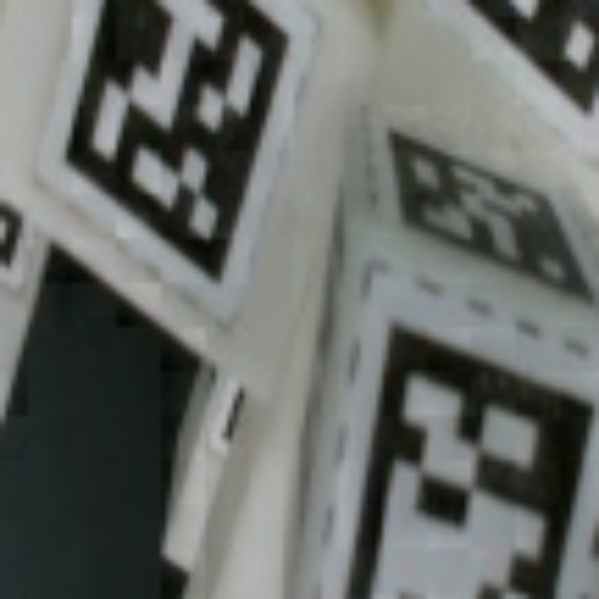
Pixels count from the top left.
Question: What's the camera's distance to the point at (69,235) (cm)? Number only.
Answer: 10.9

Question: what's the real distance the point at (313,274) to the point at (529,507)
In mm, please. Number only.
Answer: 37

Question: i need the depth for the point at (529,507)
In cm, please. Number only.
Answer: 8.1

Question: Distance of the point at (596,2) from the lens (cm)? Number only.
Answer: 10.0

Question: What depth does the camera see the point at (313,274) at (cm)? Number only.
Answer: 10.9

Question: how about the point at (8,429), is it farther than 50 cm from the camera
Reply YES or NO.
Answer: NO

